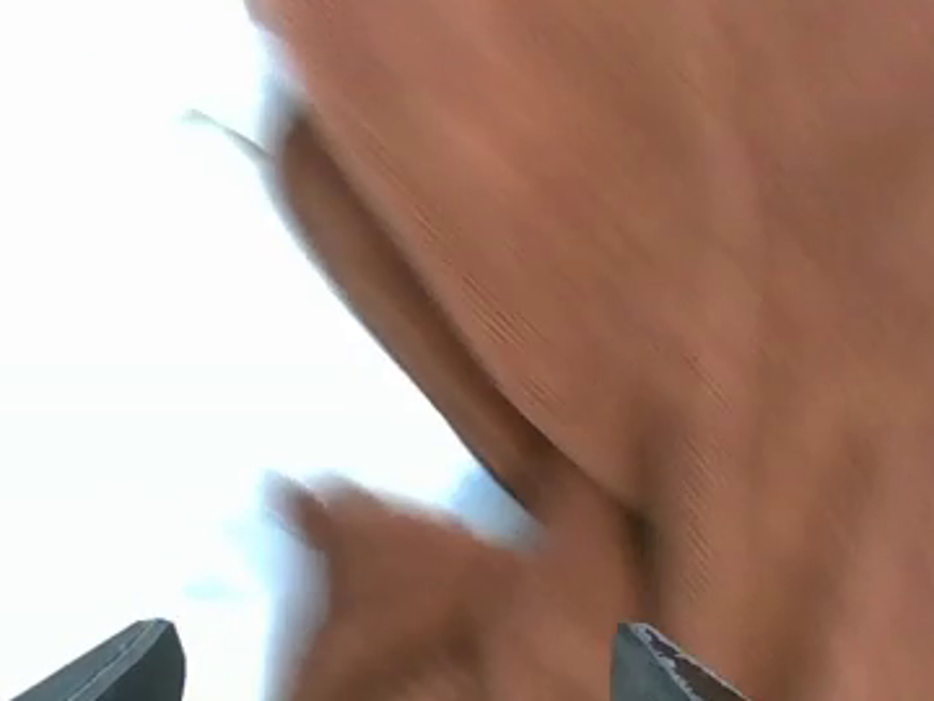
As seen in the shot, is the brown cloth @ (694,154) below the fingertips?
No.
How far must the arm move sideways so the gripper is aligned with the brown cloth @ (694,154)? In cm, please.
Right: 6.1 cm.
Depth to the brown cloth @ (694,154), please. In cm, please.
21.2 cm.
